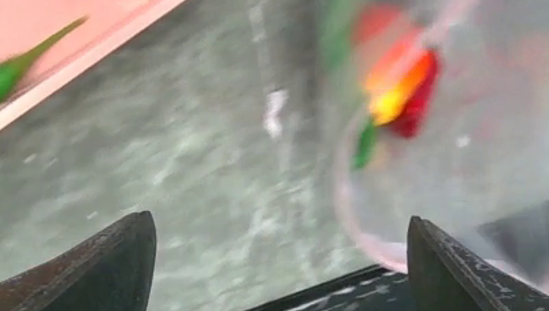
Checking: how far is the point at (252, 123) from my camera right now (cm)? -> Somewhere near 38.2 centimetres.
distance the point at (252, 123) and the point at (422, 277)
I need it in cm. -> Roughly 26.4 centimetres.
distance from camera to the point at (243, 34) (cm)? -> Roughly 38.0 centimetres from the viewpoint.
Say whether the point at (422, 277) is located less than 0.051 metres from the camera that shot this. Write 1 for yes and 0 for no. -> 0
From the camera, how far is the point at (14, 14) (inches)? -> It's 12.2 inches away.
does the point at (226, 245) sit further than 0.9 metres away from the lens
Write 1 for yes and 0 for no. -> 0
